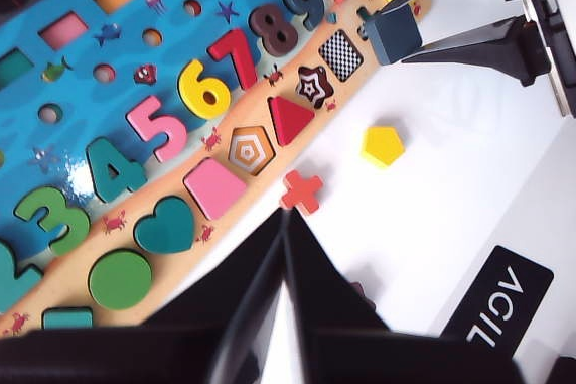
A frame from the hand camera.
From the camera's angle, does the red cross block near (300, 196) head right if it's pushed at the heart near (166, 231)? no
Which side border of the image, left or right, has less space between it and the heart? left
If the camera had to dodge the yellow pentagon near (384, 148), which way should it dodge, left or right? left
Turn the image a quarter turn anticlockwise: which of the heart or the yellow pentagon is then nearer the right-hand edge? the heart
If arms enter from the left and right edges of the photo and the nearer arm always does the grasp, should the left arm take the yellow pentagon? no
